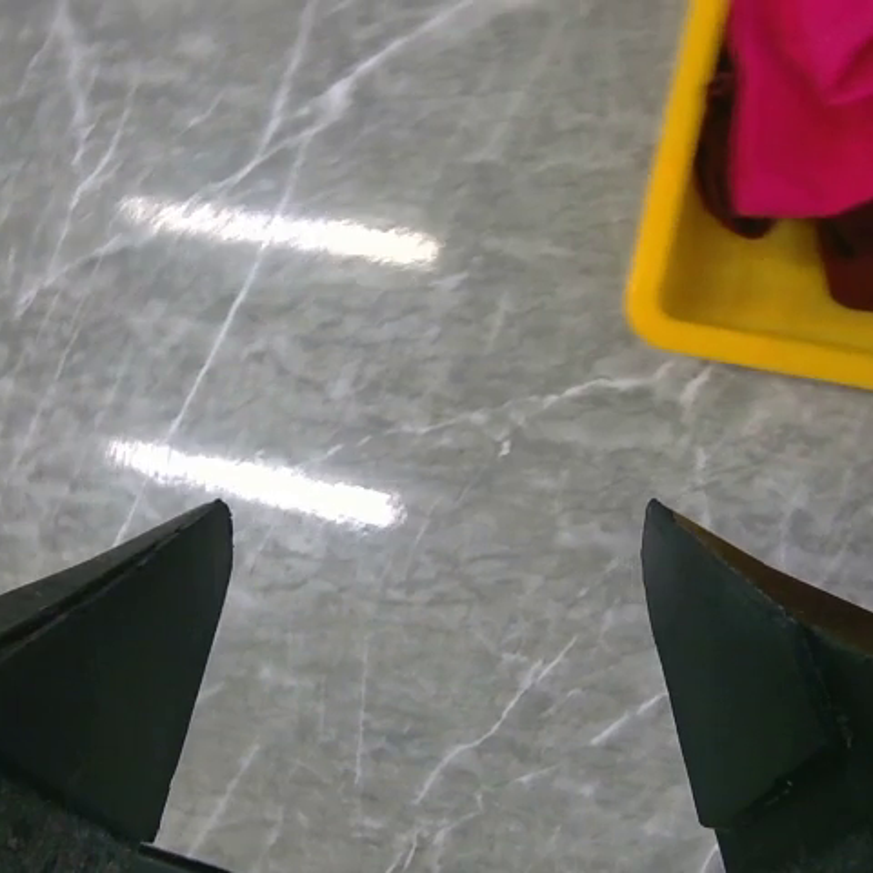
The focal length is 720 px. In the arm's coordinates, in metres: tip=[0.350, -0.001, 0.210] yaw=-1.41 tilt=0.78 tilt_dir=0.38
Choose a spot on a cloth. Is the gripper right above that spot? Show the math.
Cloth: pixel (850, 82)
Going straight down, the gripper lands at: (536, 422)
Error right in the picture ≈ 0.101 m
Error up in the picture ≈ 0.112 m
Picture right, in the arm's axes = (cos(yaw), sin(yaw)) = (cos(-1.41), sin(-1.41)) = (0.160, -0.987)
Picture up, in the arm's axes = (-sin(yaw), cos(yaw)) = (0.987, 0.160)
Move = error right × picture right + error up × picture up = 0.101 × (0.160, -0.987) + 0.112 × (0.987, 0.160) = (0.127, -0.082) m
Goal = tip + move = (0.350, -0.001) + (0.127, -0.082) = (0.477, -0.083) m
Distance to move = √(0.127² + (-0.082)²) = 0.151 m
Lined up (within 0.02 m)? 0.151 ≥ 0.02, so no
